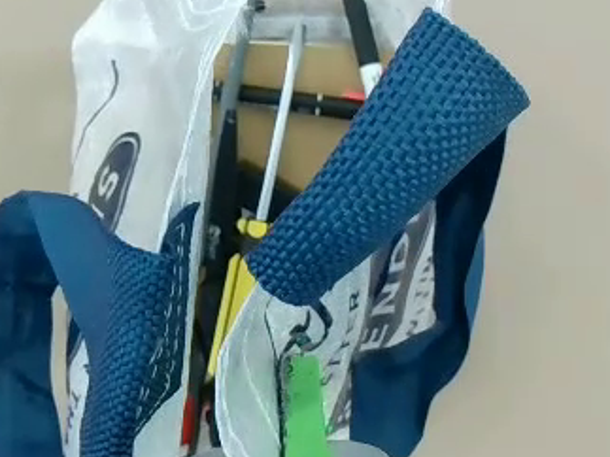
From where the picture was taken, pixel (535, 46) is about 287 mm away.
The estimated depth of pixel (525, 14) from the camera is 285 mm.
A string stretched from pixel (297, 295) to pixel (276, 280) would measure 4 mm.
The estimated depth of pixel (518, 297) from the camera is 309 mm.
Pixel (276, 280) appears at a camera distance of 110 mm.
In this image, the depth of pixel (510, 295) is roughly 309 mm.
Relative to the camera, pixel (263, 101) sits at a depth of 286 mm.
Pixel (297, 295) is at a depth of 110 mm.
